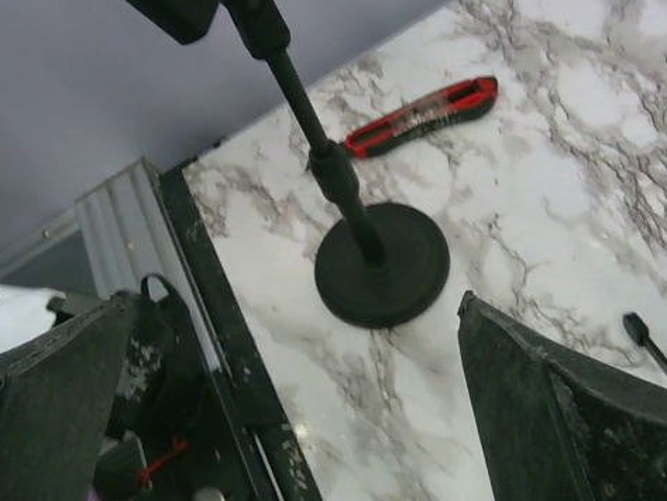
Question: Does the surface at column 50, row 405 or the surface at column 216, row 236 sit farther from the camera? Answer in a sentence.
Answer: When the surface at column 50, row 405 and the surface at column 216, row 236 are compared by camera distance, the farther is the surface at column 216, row 236.

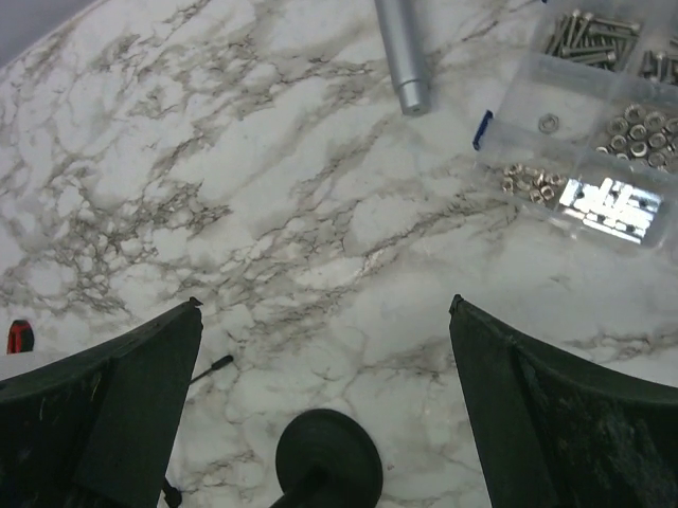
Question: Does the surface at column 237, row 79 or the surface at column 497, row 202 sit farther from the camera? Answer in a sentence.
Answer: When the surface at column 237, row 79 and the surface at column 497, row 202 are compared by camera distance, the farther is the surface at column 237, row 79.

